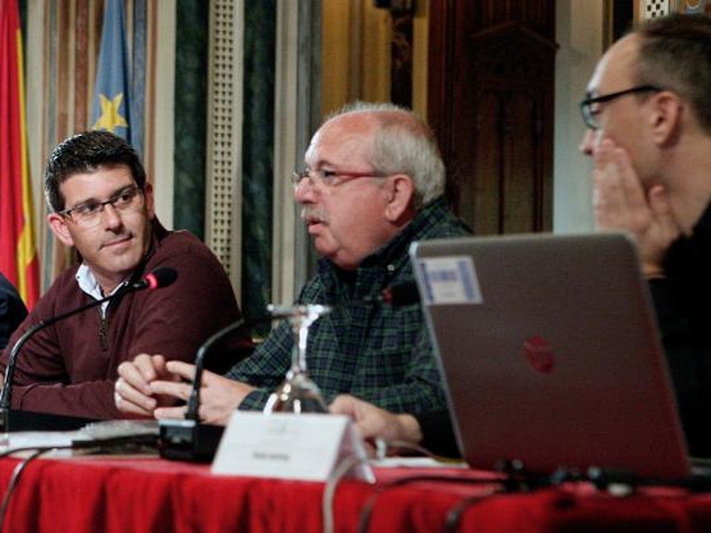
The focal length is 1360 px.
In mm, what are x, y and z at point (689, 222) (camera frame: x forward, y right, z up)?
(2381, 586, 78)

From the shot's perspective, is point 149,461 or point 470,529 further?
point 149,461

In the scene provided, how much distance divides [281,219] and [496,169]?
1250 mm

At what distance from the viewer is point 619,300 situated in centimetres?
164

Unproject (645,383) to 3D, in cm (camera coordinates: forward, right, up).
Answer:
(165, 35, -14)

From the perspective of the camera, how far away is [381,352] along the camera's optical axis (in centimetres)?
308

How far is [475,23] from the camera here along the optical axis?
628 cm

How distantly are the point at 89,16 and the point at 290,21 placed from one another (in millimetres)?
1002

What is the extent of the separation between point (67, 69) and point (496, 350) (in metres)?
4.69

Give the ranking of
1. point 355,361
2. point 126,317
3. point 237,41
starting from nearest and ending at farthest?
point 355,361, point 126,317, point 237,41

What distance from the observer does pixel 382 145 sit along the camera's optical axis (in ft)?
10.9

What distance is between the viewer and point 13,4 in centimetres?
613

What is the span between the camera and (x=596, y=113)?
2444 mm

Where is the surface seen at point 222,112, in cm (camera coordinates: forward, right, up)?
(562, -55, 64)

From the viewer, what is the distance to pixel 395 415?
248 centimetres

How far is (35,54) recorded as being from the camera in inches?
247

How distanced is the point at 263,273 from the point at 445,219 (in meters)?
2.48

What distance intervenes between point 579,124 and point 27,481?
16.2 ft

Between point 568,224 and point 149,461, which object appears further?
point 568,224

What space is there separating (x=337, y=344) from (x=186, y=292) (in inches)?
31.5

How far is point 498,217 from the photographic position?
6.49 m

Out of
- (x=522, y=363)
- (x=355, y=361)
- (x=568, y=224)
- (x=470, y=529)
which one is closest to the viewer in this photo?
(x=470, y=529)

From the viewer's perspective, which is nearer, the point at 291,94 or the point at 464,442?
the point at 464,442
